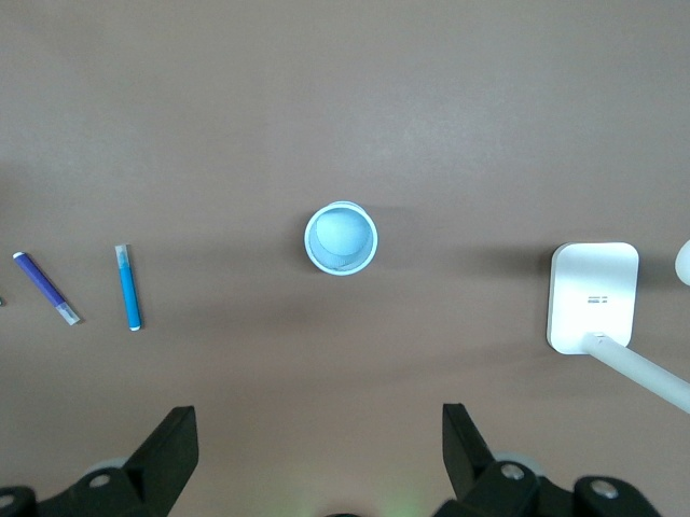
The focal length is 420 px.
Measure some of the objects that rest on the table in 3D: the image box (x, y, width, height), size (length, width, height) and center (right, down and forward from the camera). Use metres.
1. light blue cup: [304, 201, 74, 75], [0.095, 0.089, 0.067], [-0.006, -0.030, 0.576] m

